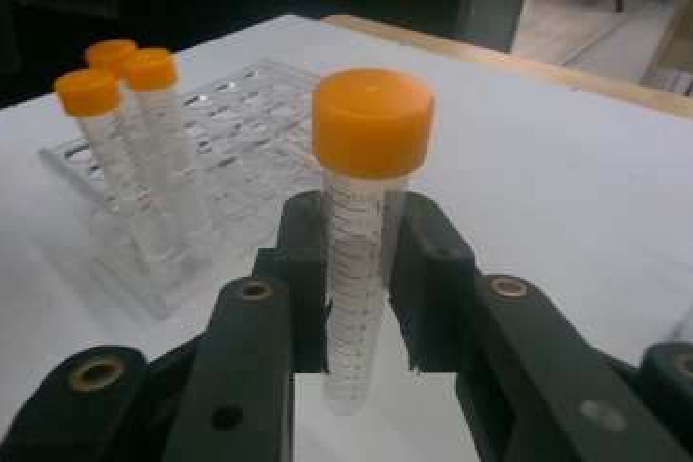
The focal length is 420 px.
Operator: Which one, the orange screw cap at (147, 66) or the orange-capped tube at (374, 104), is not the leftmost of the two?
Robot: The orange-capped tube
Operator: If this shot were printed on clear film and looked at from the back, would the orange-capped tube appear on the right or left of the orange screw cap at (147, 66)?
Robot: Left
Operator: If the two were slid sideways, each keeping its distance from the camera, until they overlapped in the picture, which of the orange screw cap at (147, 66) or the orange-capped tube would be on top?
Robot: The orange-capped tube
